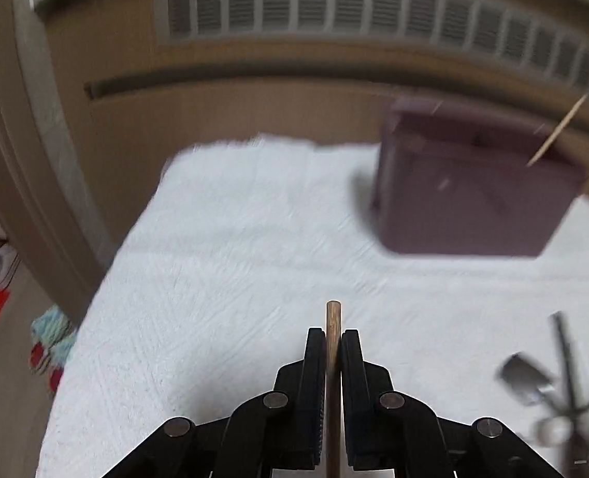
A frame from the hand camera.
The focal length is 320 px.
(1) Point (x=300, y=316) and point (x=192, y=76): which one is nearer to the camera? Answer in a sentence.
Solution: In the comparison between point (x=300, y=316) and point (x=192, y=76), the closer to the camera is point (x=300, y=316).
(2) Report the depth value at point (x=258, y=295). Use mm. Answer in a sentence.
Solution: The z-distance from the camera to point (x=258, y=295) is 236 mm.
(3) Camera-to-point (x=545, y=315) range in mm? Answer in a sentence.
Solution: The camera is separated from point (x=545, y=315) by 205 mm.
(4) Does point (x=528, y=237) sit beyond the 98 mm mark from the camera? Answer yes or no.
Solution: yes
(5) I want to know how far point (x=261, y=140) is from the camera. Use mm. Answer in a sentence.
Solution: Point (x=261, y=140) appears at a camera distance of 387 mm.
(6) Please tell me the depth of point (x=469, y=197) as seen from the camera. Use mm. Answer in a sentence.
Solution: The distance between the lens and point (x=469, y=197) is 213 mm.
